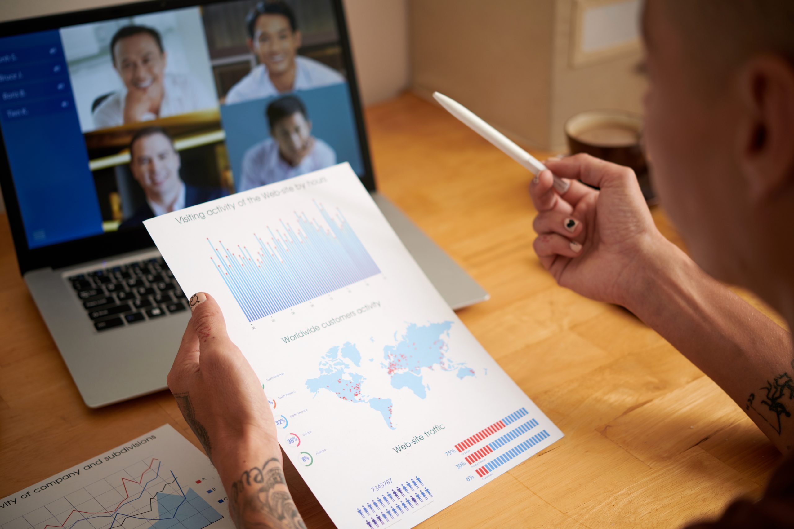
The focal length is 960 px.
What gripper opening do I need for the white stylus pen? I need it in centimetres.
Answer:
1.2 cm.
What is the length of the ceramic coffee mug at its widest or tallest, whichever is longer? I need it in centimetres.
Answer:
12.5 cm.
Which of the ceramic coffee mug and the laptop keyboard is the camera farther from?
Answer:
The ceramic coffee mug.
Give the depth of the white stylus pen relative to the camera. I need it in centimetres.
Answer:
80.5 cm.
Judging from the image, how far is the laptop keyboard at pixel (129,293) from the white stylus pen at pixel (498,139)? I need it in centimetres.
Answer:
34.9 cm.
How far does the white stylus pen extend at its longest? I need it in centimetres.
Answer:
13.7 cm.
